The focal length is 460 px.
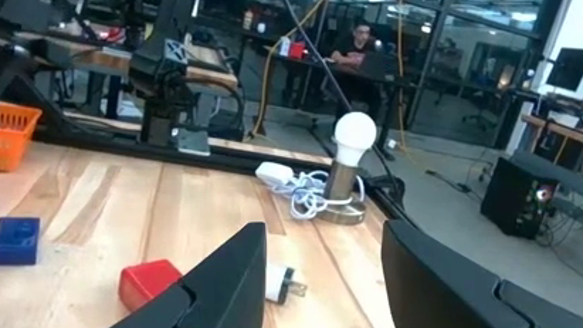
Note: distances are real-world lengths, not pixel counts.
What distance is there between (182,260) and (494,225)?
3404mm

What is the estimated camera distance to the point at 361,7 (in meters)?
4.27

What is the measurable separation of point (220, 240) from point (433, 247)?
0.46 m

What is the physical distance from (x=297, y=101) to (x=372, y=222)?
3.88 m

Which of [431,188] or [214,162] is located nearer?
[214,162]

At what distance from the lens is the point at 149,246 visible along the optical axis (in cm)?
48.8

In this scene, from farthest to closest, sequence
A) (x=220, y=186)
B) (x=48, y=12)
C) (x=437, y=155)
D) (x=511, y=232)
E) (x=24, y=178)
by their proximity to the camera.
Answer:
1. (x=437, y=155)
2. (x=511, y=232)
3. (x=220, y=186)
4. (x=24, y=178)
5. (x=48, y=12)

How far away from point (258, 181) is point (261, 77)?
11.662ft

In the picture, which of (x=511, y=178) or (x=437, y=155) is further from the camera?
(x=437, y=155)

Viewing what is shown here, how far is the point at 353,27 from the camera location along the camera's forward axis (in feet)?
14.13

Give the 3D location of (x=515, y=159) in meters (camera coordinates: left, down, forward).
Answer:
(-1.664, -0.032, 3.437)

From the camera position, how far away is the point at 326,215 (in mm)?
662

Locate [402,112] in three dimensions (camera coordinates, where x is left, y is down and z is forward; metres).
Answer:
(-1.097, -0.506, 4.623)

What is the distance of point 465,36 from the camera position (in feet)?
15.47

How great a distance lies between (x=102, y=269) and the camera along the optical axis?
430 millimetres

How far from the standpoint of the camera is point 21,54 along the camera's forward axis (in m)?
0.50

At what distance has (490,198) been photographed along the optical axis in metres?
3.52

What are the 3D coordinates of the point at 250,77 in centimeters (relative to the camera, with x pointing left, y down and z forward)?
(36.9, -77.5, 418.9)

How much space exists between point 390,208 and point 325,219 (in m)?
0.13

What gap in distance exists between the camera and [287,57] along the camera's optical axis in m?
4.14

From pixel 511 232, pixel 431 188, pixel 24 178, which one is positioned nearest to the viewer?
pixel 24 178

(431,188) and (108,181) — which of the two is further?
(431,188)

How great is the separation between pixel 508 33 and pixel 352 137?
4790mm
